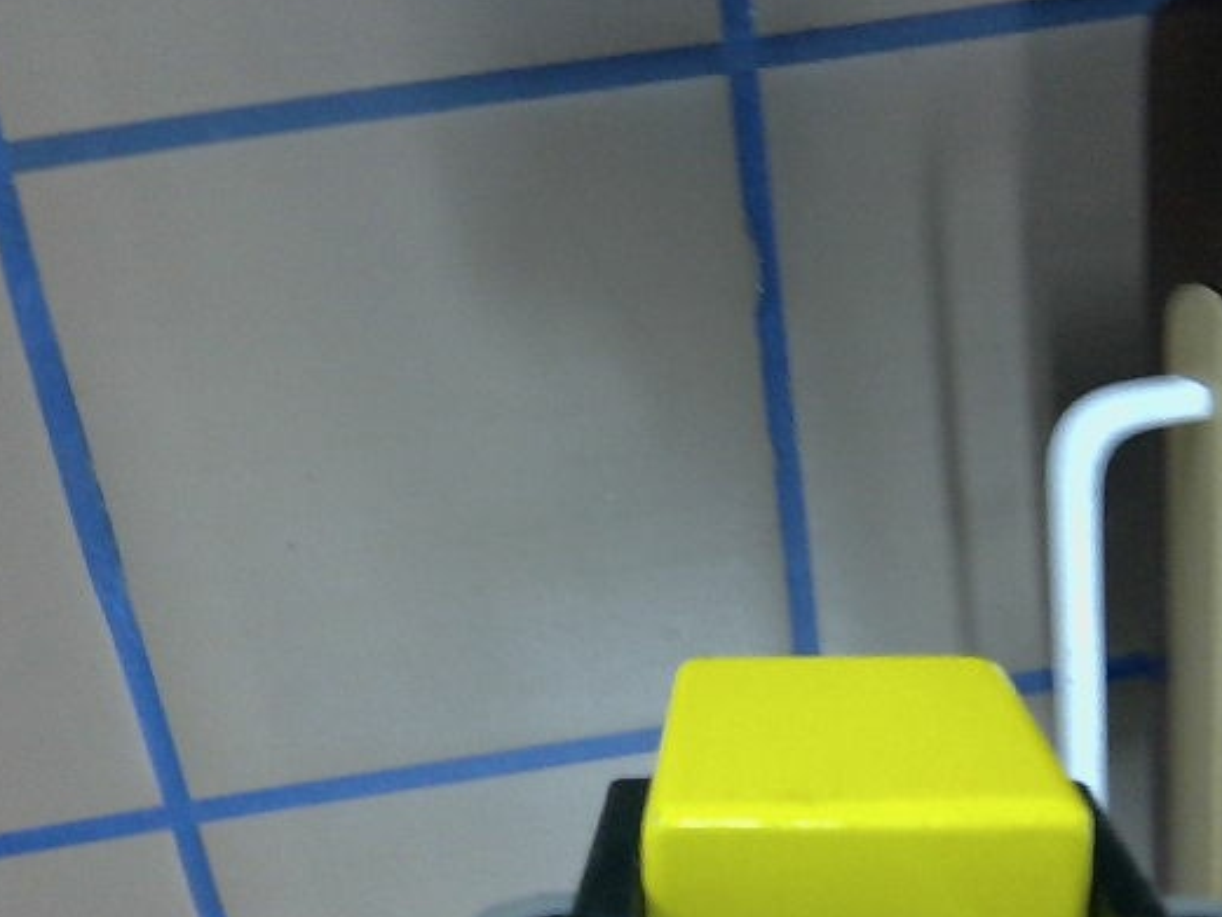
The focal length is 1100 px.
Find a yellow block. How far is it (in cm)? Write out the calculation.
Position in the image: (866, 840)
Edge pixels: (643, 854), (1089, 854)
Span in the image = 1089 - 643 = 446 px
Real span ~ 4.9 cm
Distance = focal length * real span / span in the image = 1100 * 4.9 / 446 = 12.1 cm
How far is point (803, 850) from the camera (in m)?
0.118
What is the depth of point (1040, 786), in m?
0.124
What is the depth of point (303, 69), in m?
0.337
